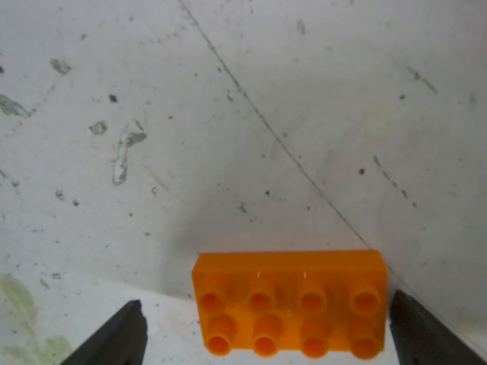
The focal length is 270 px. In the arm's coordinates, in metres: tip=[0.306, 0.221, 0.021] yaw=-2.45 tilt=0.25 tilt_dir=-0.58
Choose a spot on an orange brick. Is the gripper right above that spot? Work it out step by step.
Orange brick: pixel (306, 301)
Spot straight below the gripper: (268, 314)
Error right in the image ≈ 0.013 m
Error up in the image ≈ 0.010 m
Image right, in the arm's axes = (cos(yaw), sin(yaw)) = (cos(-2.45), sin(-2.45)) = (-0.770, -0.638)
Image up, in the arm's axes = (-sin(yaw), cos(yaw)) = (0.638, -0.770)
Move = error right × image right + error up × image up = 0.013 × (-0.770, -0.638) + 0.010 × (0.638, -0.770) = (-0.004, -0.016) m
Target = tip + move = (0.306, 0.221) + (-0.004, -0.016) = (0.302, 0.205) m
Length of the move = √((-0.004)² + (-0.016)²) = 0.016 m
Lined up (within 0.02 m)? 0.016 < 0.02, so yes
